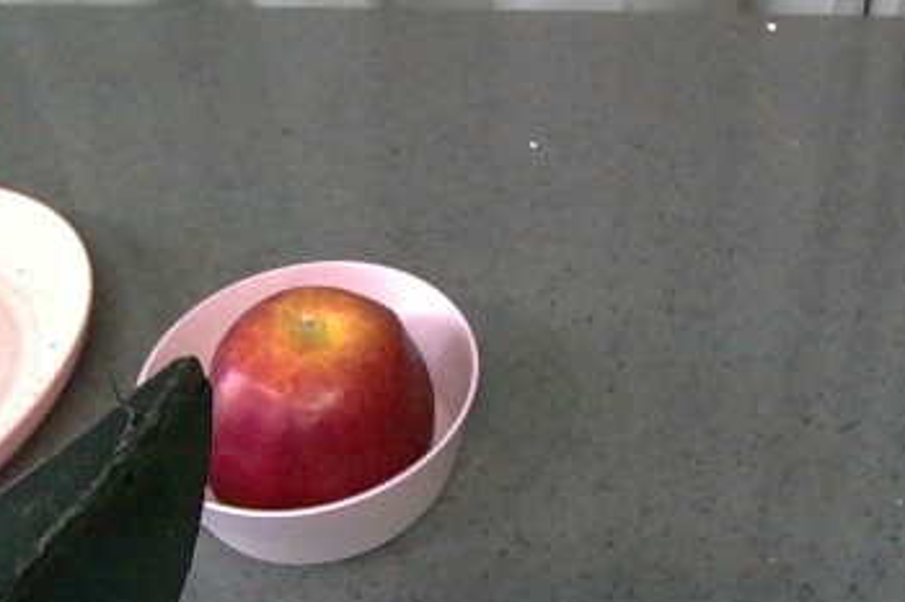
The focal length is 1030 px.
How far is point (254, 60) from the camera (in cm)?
66.5
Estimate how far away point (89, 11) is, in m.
0.732
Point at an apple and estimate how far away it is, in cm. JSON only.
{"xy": [324, 401], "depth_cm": 32.5}
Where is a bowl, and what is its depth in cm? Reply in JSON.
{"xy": [340, 530], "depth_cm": 32.7}
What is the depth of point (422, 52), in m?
0.674
